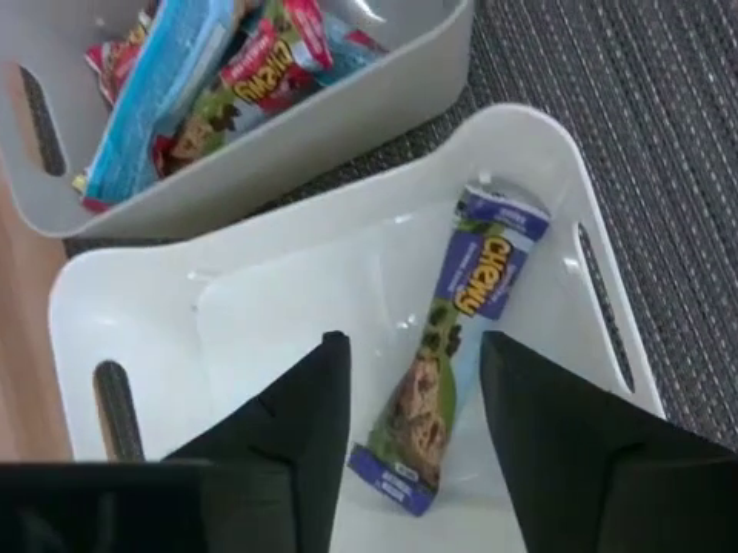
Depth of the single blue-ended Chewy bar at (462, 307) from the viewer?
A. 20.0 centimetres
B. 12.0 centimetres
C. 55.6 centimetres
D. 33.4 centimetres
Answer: A
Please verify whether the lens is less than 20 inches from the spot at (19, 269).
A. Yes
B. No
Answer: A
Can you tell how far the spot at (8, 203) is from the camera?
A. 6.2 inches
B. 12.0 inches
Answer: B
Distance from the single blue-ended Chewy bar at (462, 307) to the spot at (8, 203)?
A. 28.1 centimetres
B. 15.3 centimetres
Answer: A
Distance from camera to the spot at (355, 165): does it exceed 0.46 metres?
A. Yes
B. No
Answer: B
